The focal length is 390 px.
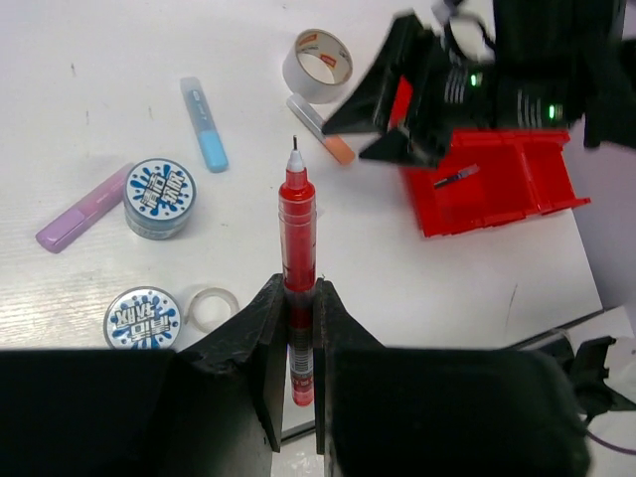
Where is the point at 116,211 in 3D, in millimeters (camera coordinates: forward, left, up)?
(405, 210, 32)

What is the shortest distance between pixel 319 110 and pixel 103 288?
1.151 feet

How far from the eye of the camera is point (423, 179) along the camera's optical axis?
0.55 metres

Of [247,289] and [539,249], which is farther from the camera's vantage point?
[539,249]

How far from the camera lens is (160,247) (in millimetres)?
415

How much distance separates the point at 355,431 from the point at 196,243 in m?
0.43

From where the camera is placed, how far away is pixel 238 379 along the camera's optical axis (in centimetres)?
4.2

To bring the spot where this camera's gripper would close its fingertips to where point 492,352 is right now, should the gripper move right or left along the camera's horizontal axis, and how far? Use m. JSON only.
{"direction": "right", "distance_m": 0.021}

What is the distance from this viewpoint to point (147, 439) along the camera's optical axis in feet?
0.10

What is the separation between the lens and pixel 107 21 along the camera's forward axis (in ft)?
1.45

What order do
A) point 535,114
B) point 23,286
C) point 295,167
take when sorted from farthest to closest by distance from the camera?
point 23,286, point 535,114, point 295,167

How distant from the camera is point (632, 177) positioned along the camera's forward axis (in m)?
0.69

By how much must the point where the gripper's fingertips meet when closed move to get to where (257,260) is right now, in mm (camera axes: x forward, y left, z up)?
(309, 64, -5)

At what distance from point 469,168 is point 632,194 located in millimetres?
331

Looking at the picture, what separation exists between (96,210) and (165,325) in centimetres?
14.7

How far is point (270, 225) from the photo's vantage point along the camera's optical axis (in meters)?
0.47

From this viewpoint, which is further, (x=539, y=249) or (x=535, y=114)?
(x=539, y=249)

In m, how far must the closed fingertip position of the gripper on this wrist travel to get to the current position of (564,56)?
0.23

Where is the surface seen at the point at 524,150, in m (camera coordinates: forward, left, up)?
(0.641, -0.341, 0.151)

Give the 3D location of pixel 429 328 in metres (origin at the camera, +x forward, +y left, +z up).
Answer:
(0.542, -0.156, -0.120)

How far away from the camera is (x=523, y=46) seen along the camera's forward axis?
0.25 m

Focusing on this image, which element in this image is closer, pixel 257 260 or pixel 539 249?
pixel 257 260

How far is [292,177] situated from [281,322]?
0.04 metres

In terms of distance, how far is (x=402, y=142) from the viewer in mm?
347

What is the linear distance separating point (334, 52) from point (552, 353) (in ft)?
1.88

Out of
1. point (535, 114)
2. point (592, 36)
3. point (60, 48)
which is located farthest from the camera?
point (60, 48)

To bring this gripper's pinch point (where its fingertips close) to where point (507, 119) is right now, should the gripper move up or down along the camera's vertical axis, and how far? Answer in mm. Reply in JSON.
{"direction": "up", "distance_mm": 107}
